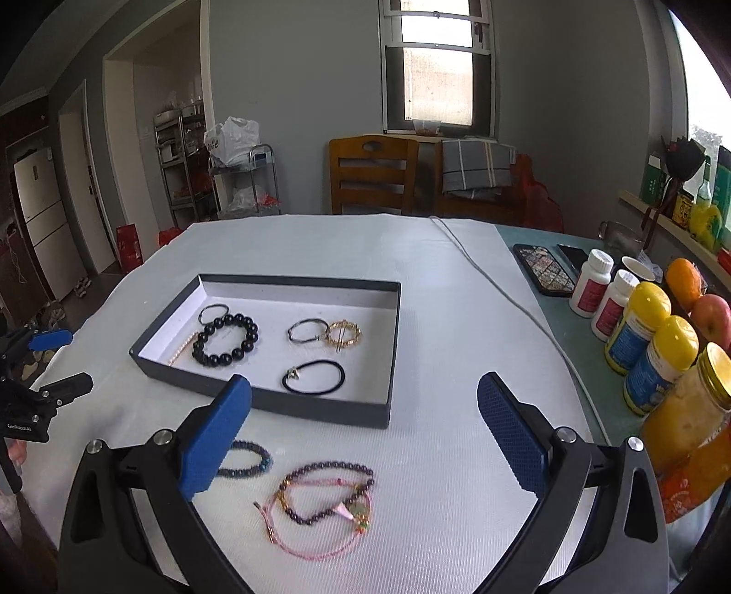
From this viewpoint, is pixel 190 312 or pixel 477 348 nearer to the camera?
pixel 477 348

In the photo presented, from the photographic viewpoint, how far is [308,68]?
3.184ft

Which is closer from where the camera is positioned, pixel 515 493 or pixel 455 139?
pixel 515 493

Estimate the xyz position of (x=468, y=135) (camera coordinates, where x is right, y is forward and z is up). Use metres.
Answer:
(0.495, 1.122, 0.773)

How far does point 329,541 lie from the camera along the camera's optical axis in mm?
143

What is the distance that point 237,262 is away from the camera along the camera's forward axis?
478 mm

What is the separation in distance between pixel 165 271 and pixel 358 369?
468mm

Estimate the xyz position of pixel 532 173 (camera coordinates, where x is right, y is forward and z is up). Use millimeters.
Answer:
(715, 969, 528)

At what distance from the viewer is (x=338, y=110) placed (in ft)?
3.598

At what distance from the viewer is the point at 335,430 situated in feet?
0.735

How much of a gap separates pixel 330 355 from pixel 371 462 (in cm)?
12.5

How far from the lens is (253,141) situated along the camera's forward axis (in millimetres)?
1068

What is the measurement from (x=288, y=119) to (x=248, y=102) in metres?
0.263

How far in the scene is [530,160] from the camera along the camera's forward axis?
91.8cm

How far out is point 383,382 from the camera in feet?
0.866

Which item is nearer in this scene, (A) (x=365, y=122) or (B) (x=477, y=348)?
(B) (x=477, y=348)

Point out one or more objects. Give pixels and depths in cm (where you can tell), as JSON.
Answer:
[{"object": "jar", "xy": [691, 430]}, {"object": "dark blue bead bracelet", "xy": [248, 460]}, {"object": "cable", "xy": [503, 293]}, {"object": "dark shallow box", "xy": [319, 408], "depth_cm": 21.4}, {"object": "phone case", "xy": [544, 274], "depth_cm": 39.8}, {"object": "black hair tie", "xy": [313, 378]}]

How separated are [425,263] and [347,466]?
0.337 meters
